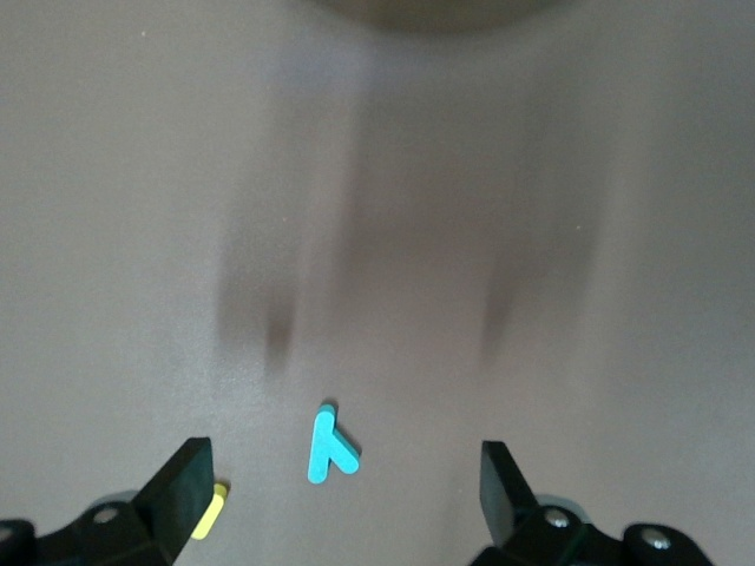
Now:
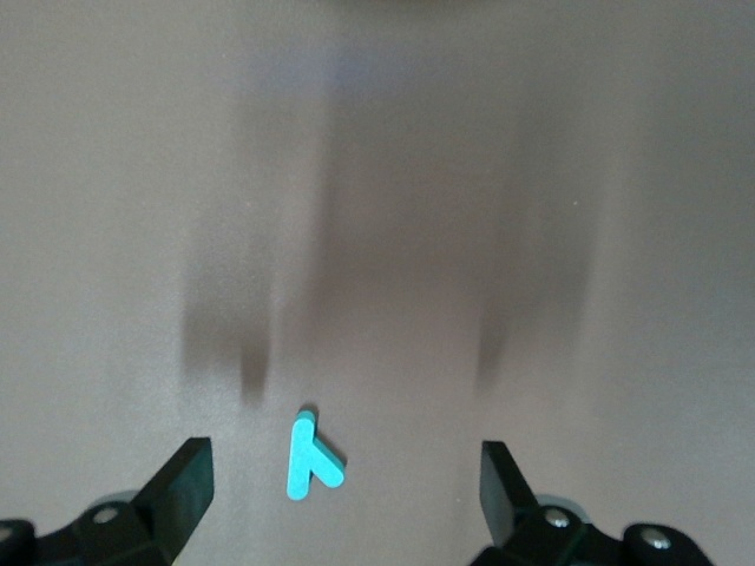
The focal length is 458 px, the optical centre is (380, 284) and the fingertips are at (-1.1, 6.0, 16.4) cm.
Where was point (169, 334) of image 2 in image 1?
[206, 317]
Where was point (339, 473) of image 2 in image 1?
[354, 461]
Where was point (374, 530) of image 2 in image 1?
[383, 516]
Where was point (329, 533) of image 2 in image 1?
[343, 515]
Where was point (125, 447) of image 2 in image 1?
[166, 430]
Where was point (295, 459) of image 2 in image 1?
[316, 447]
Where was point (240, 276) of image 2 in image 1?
[271, 259]
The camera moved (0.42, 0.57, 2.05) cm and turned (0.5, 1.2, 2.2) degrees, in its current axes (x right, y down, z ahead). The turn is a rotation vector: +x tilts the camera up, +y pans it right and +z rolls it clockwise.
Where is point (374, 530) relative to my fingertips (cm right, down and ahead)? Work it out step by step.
In image 1: (383, 516)
Lens distortion: small
Without the rotation = (383, 516) rotated by (-0.5, -1.2, -2.2) degrees = (382, 521)
Shift in y = 521 - 530 = -9 px, too small to triangulate
Depth by eye ≈ 19.8 cm
Right of the camera = (x - centre x) · depth / focal length = (374 - 380) · 19.8 / 458 = -0.3 cm
Down from the camera = (y - centre y) · depth / focal length = (530 - 284) · 19.8 / 458 = 10.6 cm
Offset = (right, down, depth) - fingertips = (-0.3, 10.6, 19.8) - (-1.1, 6.0, 16.4) = (0.8, 4.6, 3.4) cm
If I closed now, would that point be between the fingertips? no
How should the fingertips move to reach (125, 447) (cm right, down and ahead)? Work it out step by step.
In image 1: (166, 430)
Lens distortion: small
Without the rotation = (166, 430) rotated by (-0.5, -1.2, -2.2) degrees = (159, 444)
Shift in x = 159 - 125 = 34 px
Pixels from centre = 159 - 380 = -221 px
Depth = (focal length · move right - pixels from centre · move ahead) / shift = (458 · 0.42 - (-221) · 2.05) / 34 = (192.36 - (-453.05)) / 34 = 645.41 / 34 = 19.0 cm
Right of the camera = (x - centre x) · depth / focal length = (125 - 380) · 19.0 / 458 = -10.6 cm
Down from the camera = (y - centre y) · depth / focal length = (447 - 284) · 19.0 / 458 = 6.8 cm
Offset = (right, down, depth) - fingertips = (-10.6, 6.8, 19.0) - (-1.1, 6.0, 16.4) = (-9.5, 0.8, 2.6) cm
If I closed now, would that point be between the fingertips? no
